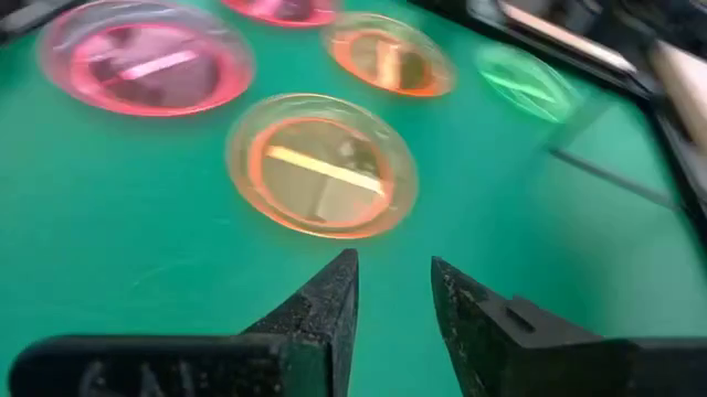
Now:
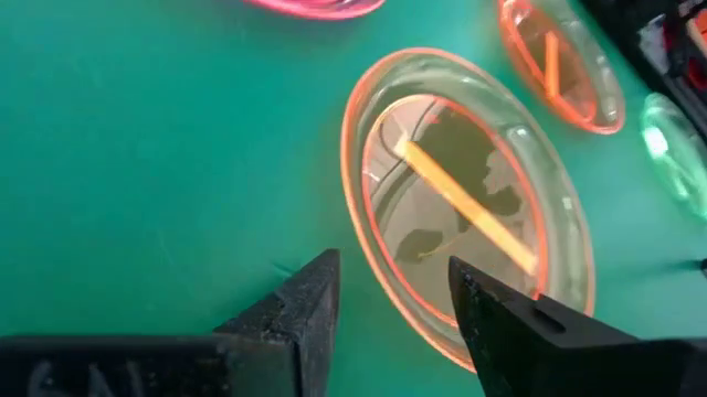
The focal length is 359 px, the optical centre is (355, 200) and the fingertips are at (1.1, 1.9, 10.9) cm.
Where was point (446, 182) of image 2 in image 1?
[310, 161]
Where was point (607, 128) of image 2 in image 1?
[444, 89]
